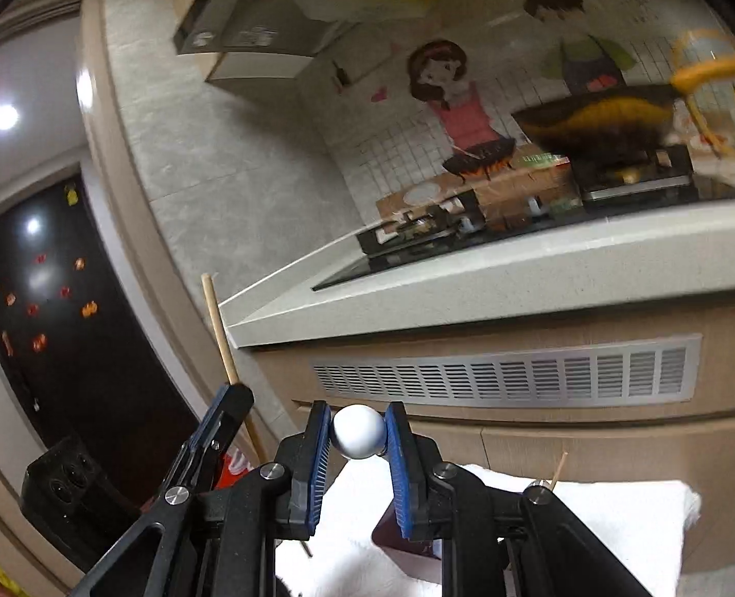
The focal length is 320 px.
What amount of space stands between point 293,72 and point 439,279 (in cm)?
98.2

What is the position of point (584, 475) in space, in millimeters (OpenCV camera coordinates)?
(306, 235, 310)

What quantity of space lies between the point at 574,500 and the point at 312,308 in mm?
462

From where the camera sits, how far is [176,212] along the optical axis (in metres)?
0.614

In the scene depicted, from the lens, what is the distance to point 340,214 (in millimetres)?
1020

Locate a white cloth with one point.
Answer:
(617, 524)

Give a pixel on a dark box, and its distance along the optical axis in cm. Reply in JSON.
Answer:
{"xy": [411, 555], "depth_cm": 25.8}

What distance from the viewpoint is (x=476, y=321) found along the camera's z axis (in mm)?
335

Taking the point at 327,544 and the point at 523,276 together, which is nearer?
the point at 523,276

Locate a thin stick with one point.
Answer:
(560, 467)

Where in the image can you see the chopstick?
[218, 333]

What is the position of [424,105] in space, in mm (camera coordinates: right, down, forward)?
(162, -541, 759)

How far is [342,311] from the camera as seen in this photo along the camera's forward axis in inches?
16.25

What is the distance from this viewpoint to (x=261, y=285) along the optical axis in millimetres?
749

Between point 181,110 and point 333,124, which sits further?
point 333,124

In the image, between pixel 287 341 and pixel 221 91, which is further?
pixel 221 91

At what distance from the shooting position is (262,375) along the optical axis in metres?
0.709

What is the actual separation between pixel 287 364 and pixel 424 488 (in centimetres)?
57.4

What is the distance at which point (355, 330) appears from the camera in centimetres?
41.5

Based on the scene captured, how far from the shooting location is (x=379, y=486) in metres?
0.485

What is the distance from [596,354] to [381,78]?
90.3cm
